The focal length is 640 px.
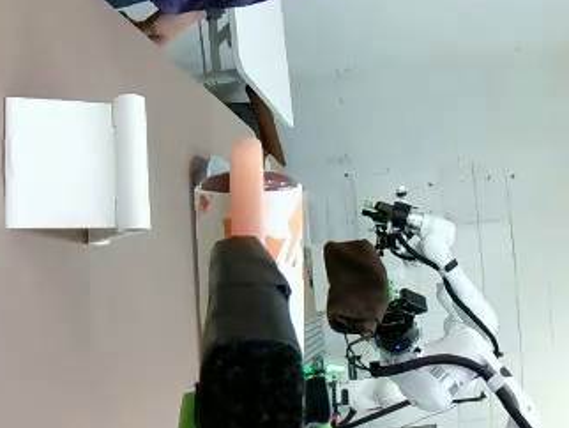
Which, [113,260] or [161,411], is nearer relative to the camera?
[113,260]

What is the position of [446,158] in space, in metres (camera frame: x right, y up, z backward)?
(1.000, 0.340, -3.874)

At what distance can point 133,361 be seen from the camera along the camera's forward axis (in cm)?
63.2

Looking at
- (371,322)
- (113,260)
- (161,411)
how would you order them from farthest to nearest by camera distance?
(371,322) > (161,411) > (113,260)

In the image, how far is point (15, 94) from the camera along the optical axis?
467mm

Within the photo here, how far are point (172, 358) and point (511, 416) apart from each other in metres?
0.680

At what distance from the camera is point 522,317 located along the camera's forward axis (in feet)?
11.997

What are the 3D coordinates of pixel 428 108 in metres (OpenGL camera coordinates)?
(0.909, 0.653, -3.932)

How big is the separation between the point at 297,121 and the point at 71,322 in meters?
3.690

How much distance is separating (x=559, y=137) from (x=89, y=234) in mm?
3699

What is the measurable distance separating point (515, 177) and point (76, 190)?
365.0 cm

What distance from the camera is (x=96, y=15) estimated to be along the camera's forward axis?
618 millimetres

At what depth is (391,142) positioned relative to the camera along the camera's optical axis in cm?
397.4

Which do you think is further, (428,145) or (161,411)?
(428,145)

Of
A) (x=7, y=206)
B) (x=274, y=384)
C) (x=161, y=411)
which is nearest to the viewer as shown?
(x=274, y=384)

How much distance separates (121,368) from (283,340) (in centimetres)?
53.2

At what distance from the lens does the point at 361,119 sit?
13.225 feet

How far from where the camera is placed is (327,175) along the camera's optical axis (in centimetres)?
405.2

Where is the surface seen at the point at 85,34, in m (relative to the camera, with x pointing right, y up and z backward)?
(-0.193, 0.179, -0.596)

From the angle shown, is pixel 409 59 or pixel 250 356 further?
pixel 409 59

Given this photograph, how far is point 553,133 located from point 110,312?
3.666 m

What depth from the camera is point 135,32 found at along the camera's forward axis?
2.376 feet

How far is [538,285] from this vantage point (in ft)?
11.983
